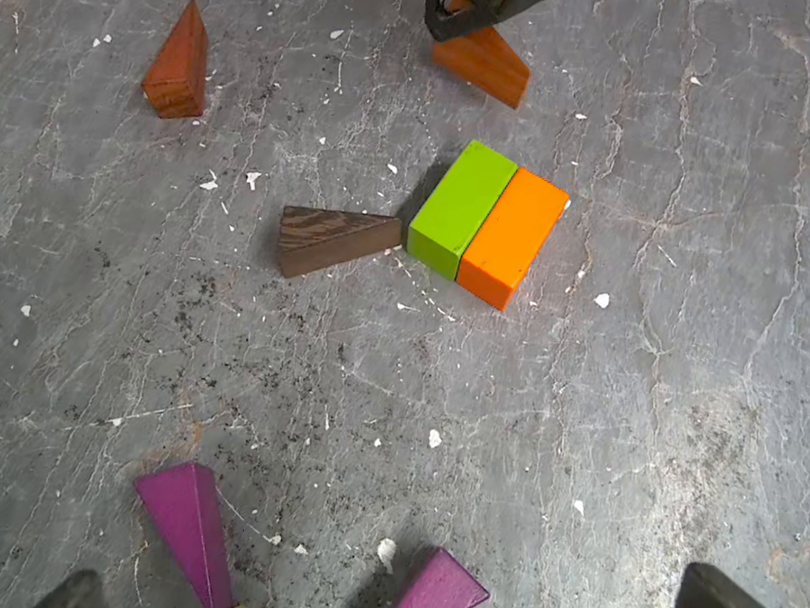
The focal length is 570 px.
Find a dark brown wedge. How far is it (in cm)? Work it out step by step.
Location: (334, 240)
Edge pixels: (275, 240), (391, 249)
Size in pixels = √((391 - 275)² + (249 - 240)²) = 116 px
Actual size ≈ 6.2 cm
Depth = focal length × actual size / size in pixels = 570 × 6.2 / 116 = 30.5 cm
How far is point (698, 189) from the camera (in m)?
0.326
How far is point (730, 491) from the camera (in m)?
0.266
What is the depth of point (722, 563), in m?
0.255
